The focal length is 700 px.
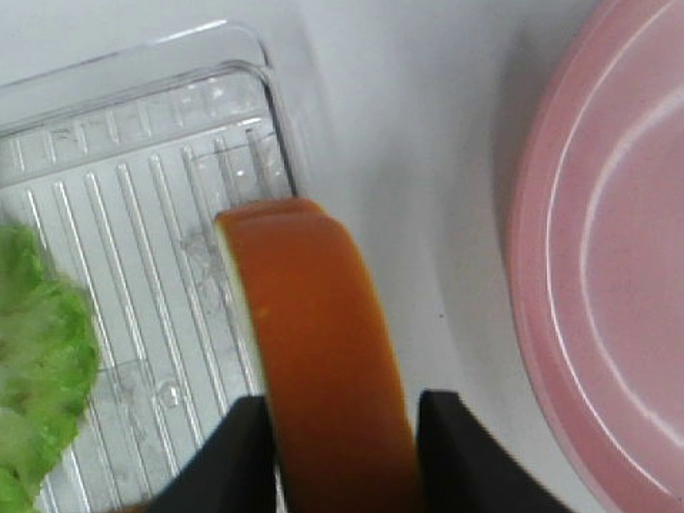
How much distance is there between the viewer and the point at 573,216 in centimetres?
21.5

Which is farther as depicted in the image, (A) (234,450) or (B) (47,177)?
(B) (47,177)

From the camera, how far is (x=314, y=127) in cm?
22.6

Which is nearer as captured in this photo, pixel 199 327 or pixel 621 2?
pixel 621 2

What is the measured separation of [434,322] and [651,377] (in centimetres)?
6.8

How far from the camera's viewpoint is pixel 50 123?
232 millimetres

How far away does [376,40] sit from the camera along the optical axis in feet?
0.73

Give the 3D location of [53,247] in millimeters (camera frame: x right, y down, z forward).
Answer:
(-96, -3, 234)

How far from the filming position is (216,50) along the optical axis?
226 millimetres

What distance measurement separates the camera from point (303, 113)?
0.23m

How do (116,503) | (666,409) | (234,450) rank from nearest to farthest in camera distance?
(234,450)
(666,409)
(116,503)

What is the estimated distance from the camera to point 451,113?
0.22 m

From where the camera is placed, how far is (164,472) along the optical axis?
23.7cm

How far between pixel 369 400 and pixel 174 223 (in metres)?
0.15

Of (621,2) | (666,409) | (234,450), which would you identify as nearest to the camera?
(234,450)

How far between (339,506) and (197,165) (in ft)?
0.52

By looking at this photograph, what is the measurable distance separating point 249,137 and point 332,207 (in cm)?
3.5

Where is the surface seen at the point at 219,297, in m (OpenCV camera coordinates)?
(-0.040, 0.014, 0.232)

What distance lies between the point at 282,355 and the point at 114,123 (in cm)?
15.9

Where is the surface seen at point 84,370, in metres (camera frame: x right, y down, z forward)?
(-0.085, 0.038, 0.233)

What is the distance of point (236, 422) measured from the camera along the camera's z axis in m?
0.10

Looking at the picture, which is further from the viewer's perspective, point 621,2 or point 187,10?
point 187,10

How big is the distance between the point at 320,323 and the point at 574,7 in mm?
164
